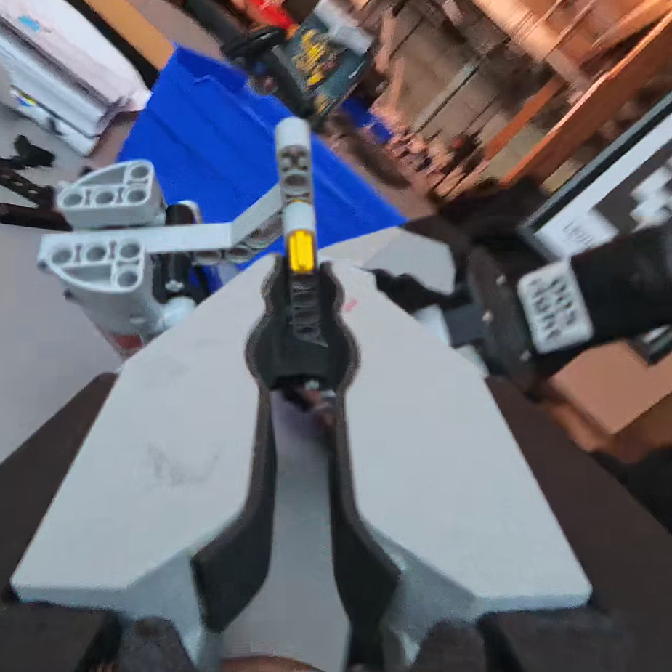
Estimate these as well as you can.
the blue bin at (227, 142) depth from viewpoint: 43.2 centimeters
farther from camera (the spot at (381, 572) vs the yellow-tipped pin at (299, 252)): The yellow-tipped pin at (299, 252)
distance from camera to the spot at (456, 589): 6.6 centimeters
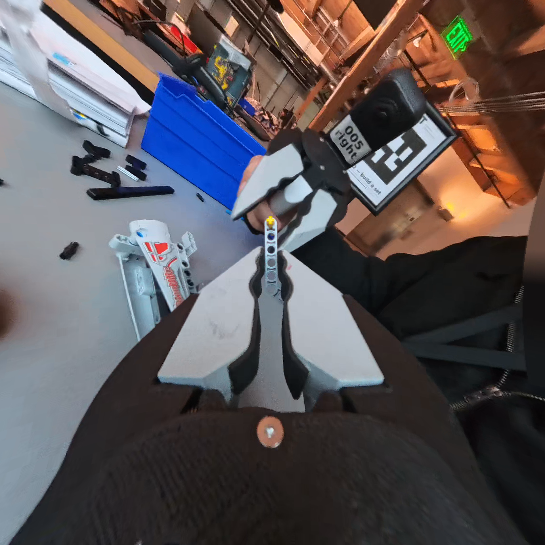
the light grey perforated beam at (270, 265) depth from viewpoint: 13.4 centimeters
farther from camera (the spot at (251, 161) vs the blue bin at (191, 153)): The blue bin at (191, 153)
distance from camera to the spot at (324, 417): 5.2 centimeters
